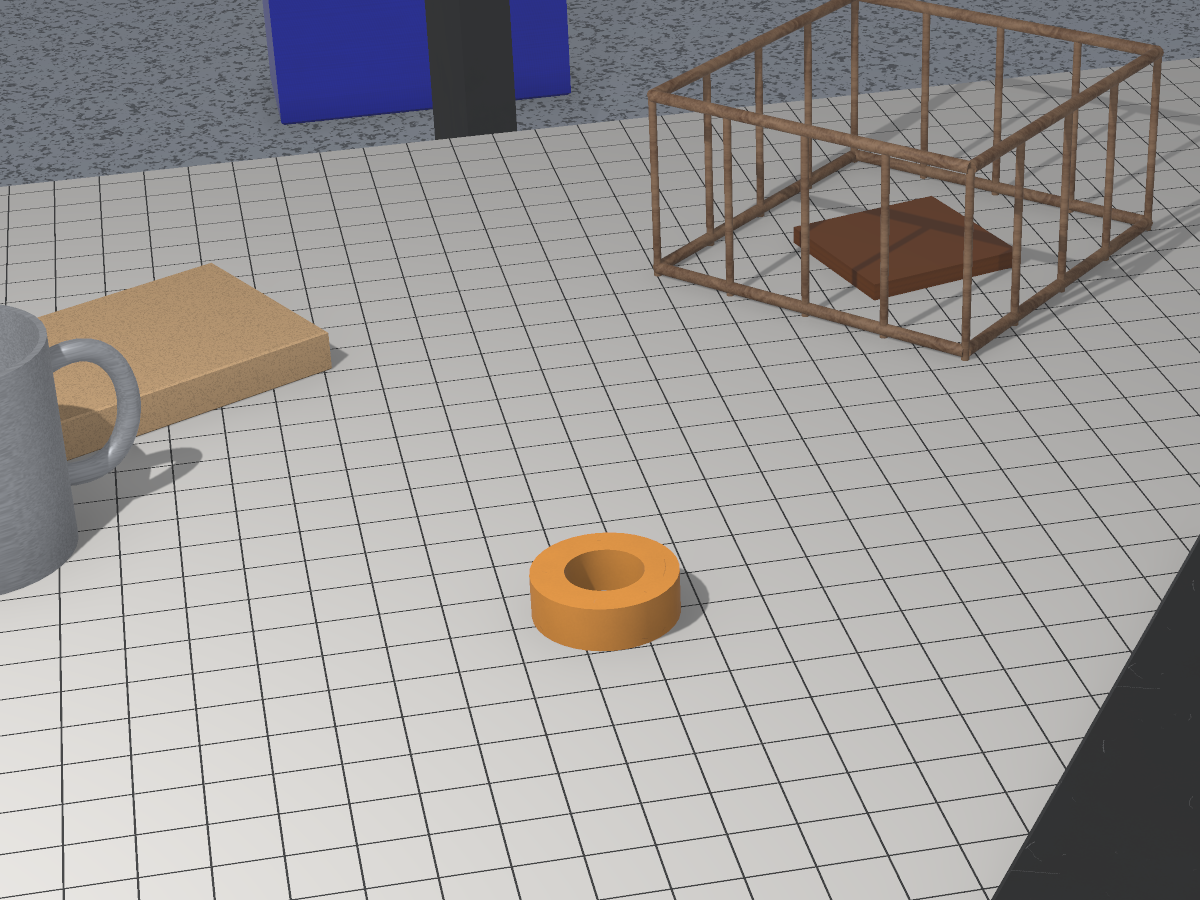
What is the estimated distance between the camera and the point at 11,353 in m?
1.088

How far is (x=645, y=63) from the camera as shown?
3.448m

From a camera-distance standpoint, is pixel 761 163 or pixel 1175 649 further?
pixel 761 163

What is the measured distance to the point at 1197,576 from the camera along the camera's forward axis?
100.8 centimetres

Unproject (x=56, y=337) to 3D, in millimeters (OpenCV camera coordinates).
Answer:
(-260, -54, 1229)

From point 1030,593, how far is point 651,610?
0.154 meters

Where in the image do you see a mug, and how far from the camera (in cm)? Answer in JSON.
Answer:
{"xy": [40, 447], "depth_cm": 104.9}

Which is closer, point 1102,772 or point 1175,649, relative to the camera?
point 1102,772

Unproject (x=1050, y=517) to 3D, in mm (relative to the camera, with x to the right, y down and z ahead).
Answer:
(189, 28, 1078)

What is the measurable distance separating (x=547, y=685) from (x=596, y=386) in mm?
254

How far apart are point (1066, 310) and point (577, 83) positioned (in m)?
2.189

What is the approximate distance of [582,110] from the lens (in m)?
3.299

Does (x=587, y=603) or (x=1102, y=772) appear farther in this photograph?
(x=587, y=603)

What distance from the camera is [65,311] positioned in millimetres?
1255

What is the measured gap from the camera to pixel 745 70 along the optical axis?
3.407 meters

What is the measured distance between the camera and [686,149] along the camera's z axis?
1.467 m

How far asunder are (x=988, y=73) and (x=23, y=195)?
2.114 metres

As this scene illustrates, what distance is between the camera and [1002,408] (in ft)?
3.829
